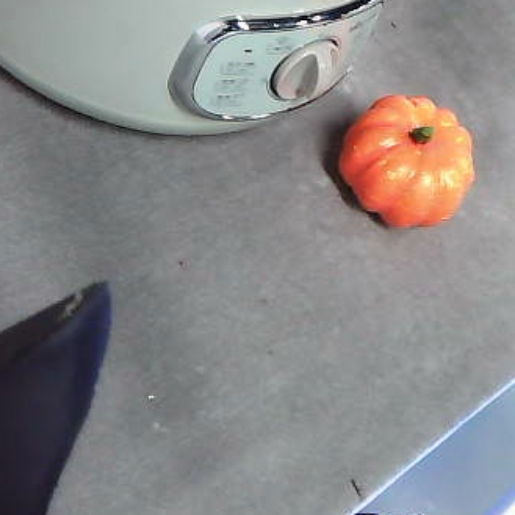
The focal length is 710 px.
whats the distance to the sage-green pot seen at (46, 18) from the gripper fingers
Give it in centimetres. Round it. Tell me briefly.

About 26 cm straight-line.

